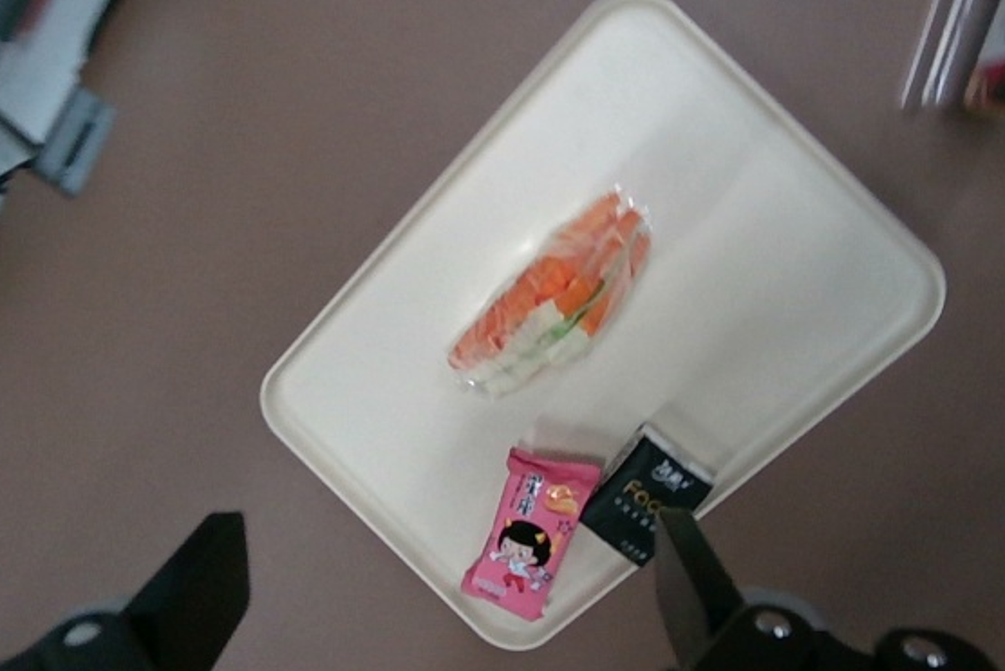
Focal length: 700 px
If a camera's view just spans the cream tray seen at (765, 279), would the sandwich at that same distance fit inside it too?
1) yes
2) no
1)
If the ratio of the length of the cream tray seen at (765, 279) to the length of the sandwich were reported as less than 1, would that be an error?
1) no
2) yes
2)
